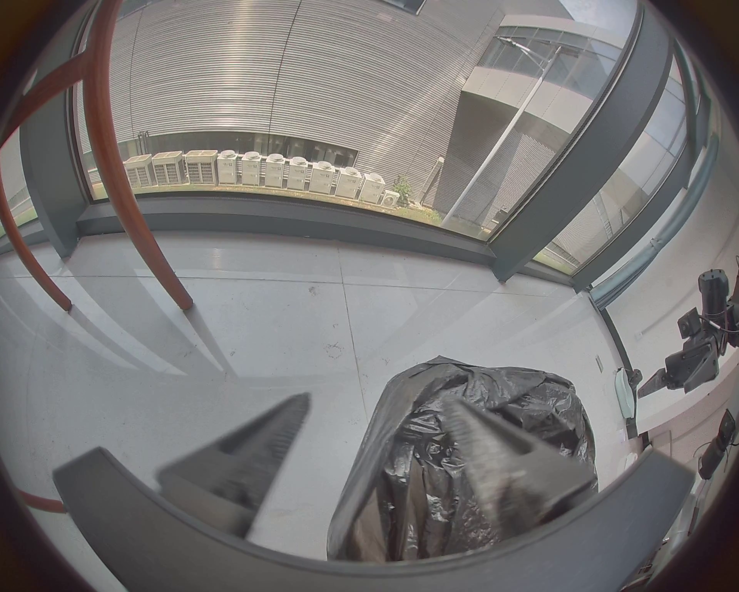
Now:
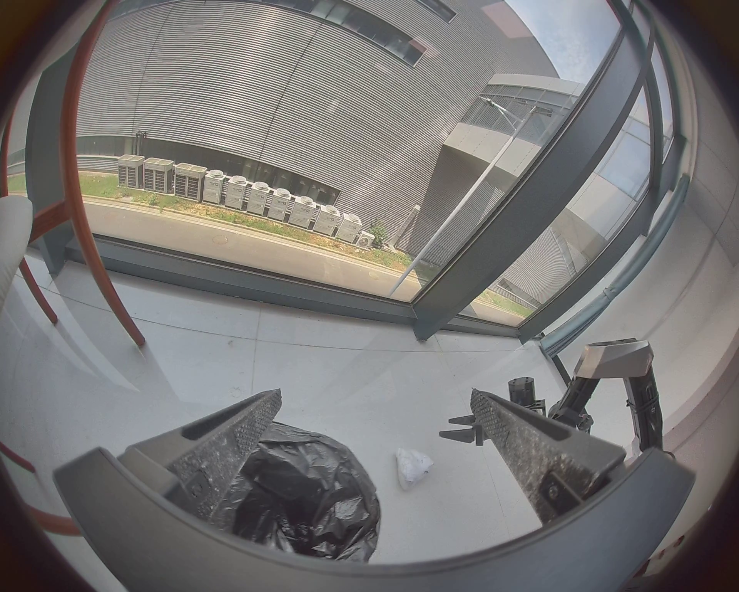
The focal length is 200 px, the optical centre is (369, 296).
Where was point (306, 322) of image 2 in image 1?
[392, 261]
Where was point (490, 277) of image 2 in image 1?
[575, 207]
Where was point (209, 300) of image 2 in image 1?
[271, 242]
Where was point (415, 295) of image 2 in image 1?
[490, 234]
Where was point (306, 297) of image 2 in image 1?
[390, 232]
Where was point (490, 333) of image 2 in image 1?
[550, 279]
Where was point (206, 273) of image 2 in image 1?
[264, 210]
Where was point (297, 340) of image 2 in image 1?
[389, 281]
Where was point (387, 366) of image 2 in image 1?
[482, 308]
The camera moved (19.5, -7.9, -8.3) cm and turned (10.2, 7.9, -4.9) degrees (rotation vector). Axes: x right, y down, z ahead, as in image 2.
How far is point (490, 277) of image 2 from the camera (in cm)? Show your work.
Match in image 1: (575, 207)
Lens distortion: too large to triangulate
Depth ~ 64.4 cm
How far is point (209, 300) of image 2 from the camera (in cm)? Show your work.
Match in image 1: (271, 242)
Lens distortion: too large to triangulate
Depth ~ 48.4 cm
